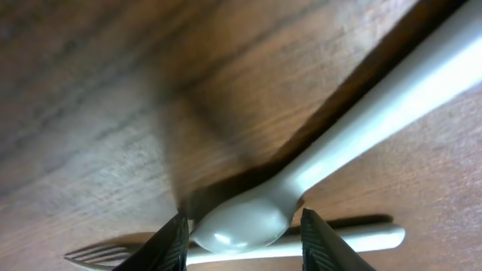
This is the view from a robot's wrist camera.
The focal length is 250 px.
If the photo were rotated 90 degrees clockwise, which would be further left: the fork at x=370, y=237 or the spoon at x=439, y=71?

the fork

Would the lens need a longer focus distance for the fork at x=370, y=237 than for the spoon at x=439, y=71?

yes

